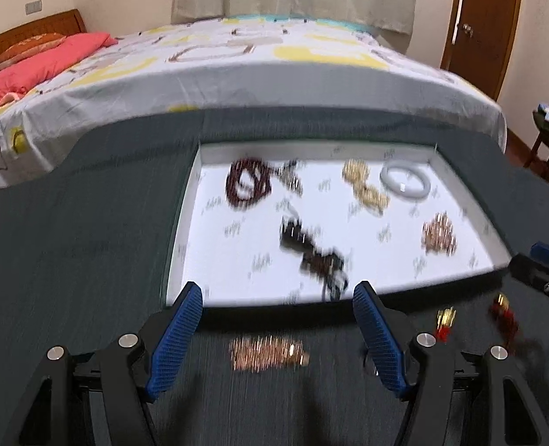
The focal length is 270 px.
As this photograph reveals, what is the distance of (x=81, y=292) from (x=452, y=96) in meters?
0.749

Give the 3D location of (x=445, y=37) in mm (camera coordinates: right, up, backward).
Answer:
(1349, 1458, -1428)

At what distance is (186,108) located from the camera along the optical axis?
0.495 m

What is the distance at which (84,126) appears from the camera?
0.491 meters

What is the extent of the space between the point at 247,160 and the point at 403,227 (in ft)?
0.631

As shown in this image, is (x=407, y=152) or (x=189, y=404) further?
(x=407, y=152)

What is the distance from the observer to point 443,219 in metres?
0.242

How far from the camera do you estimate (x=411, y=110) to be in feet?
1.648

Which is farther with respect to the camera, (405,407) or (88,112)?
(88,112)

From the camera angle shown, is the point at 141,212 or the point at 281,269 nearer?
the point at 281,269

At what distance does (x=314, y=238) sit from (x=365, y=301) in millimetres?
148

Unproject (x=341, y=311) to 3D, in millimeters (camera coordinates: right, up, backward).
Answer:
(49, -65, -187)

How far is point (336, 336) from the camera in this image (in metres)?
0.184

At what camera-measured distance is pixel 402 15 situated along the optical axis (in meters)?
1.309

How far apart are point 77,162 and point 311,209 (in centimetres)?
39.7

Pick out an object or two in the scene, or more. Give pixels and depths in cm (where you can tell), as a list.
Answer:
- gold chain (366, 190)
- wooden door (484, 6)
- copper bracelet (269, 354)
- bed (234, 67): 46.8 cm
- white bangle (405, 181)
- dark red bead string (247, 183)

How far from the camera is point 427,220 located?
265 mm

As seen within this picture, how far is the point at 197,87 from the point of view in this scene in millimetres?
481
